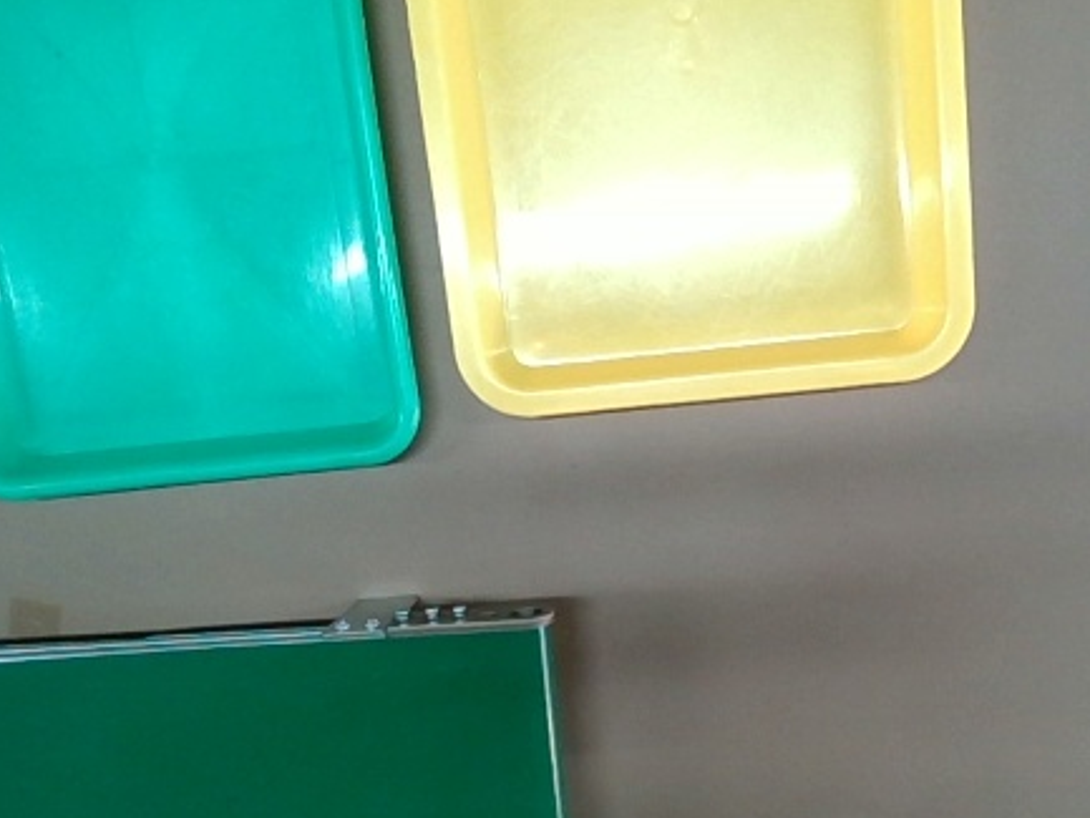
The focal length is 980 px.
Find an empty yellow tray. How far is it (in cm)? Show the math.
Position in the image: (683, 139)
Opposite edges: (428, 160), (969, 135)
Span in the image = sqrt((969 - 428)^2 + (160 - 135)^2) = 542 px
Real span: about 26.7 cm
Distance = focal length * real span / span in the image = 980 * 26.7 / 542 = 48.3 cm
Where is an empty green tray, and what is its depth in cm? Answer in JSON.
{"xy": [142, 177], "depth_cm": 51.0}
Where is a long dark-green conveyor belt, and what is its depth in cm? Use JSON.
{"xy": [207, 768], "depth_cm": 49.6}
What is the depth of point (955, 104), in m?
0.47
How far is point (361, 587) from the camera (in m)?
0.55
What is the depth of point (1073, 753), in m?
0.56
